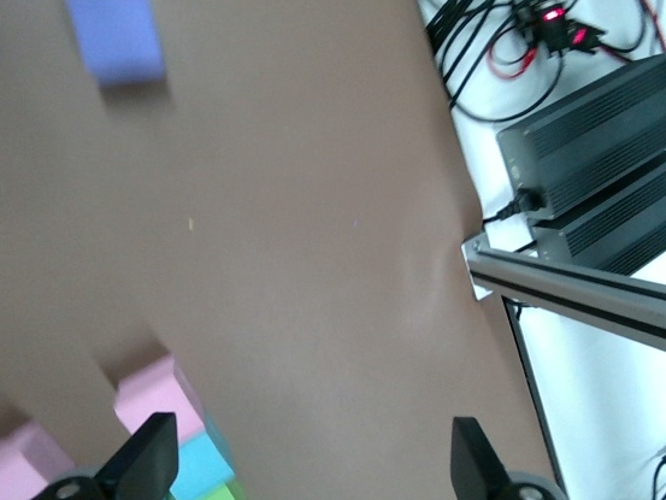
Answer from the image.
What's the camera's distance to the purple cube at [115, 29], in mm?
I'd estimate 380 millimetres.
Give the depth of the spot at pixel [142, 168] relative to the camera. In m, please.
The spot at pixel [142, 168] sits about 0.45 metres away.
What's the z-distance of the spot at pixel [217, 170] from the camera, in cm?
Maybe 48 centimetres.
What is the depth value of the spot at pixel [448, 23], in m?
0.53 metres.
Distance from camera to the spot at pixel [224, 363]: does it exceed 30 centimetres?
yes
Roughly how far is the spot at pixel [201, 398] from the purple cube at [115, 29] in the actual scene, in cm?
They're about 36 centimetres apart.
